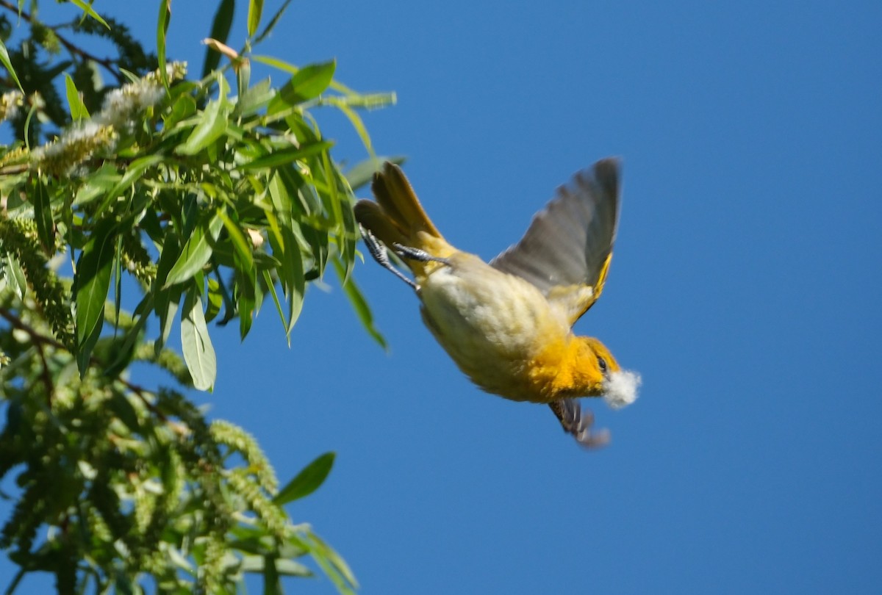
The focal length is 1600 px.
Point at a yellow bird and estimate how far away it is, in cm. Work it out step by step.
Pixel: (514, 294)
Edges: (374, 177), (636, 394)
Size in the image = sqrt((636 - 374)^2 + (394 - 177)^2) = 340 px
Physical size: about 17.0 cm
Distance from the camera = focal length * physical size / size in the image = 1600 * 17.0 / 340 = 80.0 cm
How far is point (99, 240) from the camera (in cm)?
55.9
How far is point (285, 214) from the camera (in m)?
0.558
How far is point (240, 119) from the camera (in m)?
0.553
